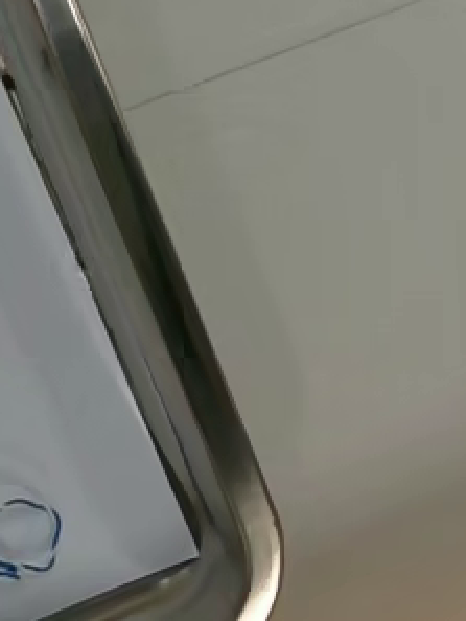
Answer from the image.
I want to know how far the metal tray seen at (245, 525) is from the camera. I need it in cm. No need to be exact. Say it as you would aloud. Twenty-three centimetres.
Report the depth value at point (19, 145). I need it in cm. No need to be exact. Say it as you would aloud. Twenty-four centimetres.
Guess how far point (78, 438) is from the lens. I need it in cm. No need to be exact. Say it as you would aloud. Twenty-four centimetres.
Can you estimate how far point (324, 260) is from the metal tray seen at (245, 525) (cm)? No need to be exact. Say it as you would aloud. Nine centimetres.
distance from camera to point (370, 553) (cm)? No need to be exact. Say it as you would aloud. Twenty-eight centimetres.
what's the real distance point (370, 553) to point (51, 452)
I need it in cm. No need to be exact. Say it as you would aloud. Eleven centimetres.
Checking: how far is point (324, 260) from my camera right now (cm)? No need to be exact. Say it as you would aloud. Twenty-six centimetres.
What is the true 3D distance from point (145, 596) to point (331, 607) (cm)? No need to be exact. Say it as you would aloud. Seven centimetres.
